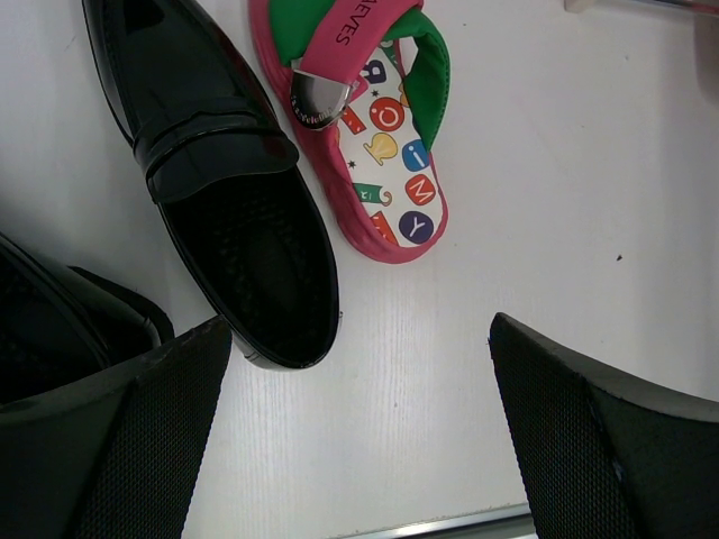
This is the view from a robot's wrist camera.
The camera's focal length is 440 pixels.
I'm checking: the surface at column 314, row 458 further than 72 cm from the camera?
A: Yes
B: No
-> B
Depth reading at the surface at column 130, row 396?
A: 3.9 cm
B: 8.5 cm
C: 1.8 cm
-> B
In terms of distance from the camera, does the surface at column 527, row 23 exceed the surface at column 148, row 72?
A: No
B: Yes
-> B
how far between the surface at column 485, row 439 and the surface at column 314, row 458
A: 7.3 cm
B: 15.2 cm
-> B
How far is the surface at column 148, row 72 to the surface at column 393, row 441?
A: 8.7 cm
B: 60.0 cm
C: 16.6 cm
D: 31.5 cm
-> D
